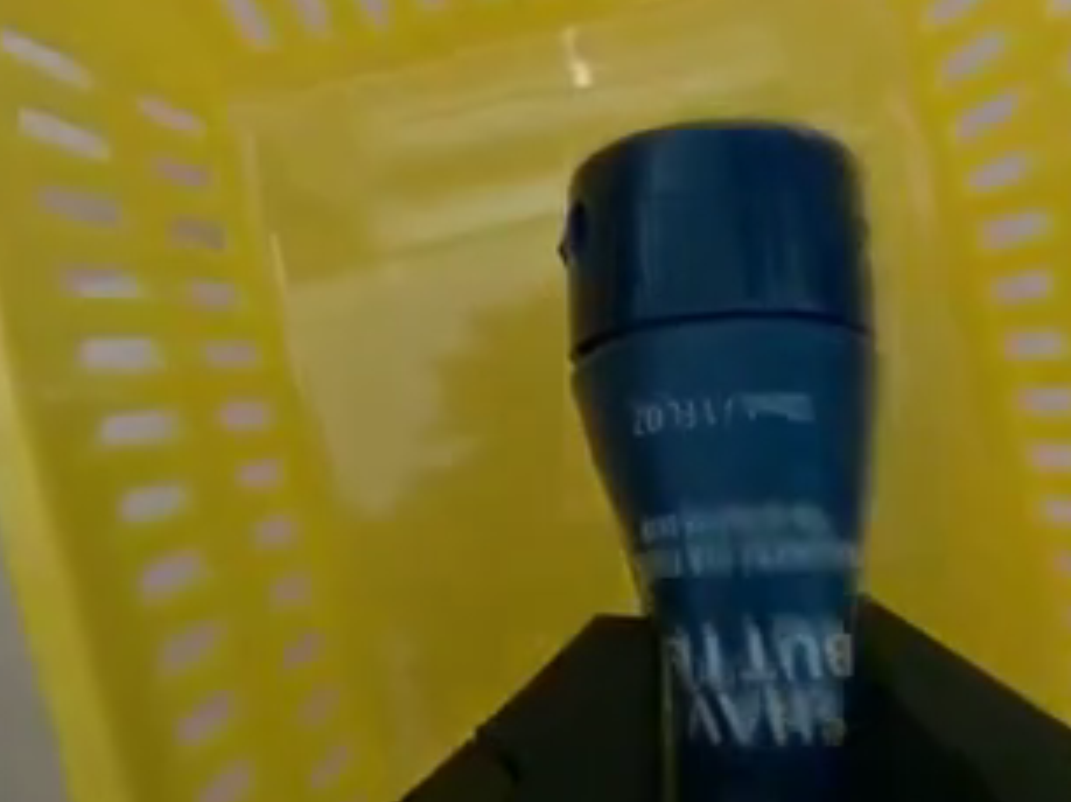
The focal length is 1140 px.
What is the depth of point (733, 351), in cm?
8.4
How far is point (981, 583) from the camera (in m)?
0.154
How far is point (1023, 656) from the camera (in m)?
0.155
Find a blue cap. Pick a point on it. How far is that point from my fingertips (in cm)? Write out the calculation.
Where the fingertips would meet: pixel (734, 634), depth ≈ 11.0 cm
Blue cap: pixel (715, 232), depth ≈ 8.5 cm
Ahead = object depth - fingertip depth = 8.5 - 11.0 = -2.5 cm
Right of the fingertips ≈ -0.4 cm
Down from the fingertips ≈ -3.4 cm
Straight-line distance = √(ahead² + right² + down²) = √((-2.5)² + (-0.4)² + (-3.4)²) = 4.2 cm
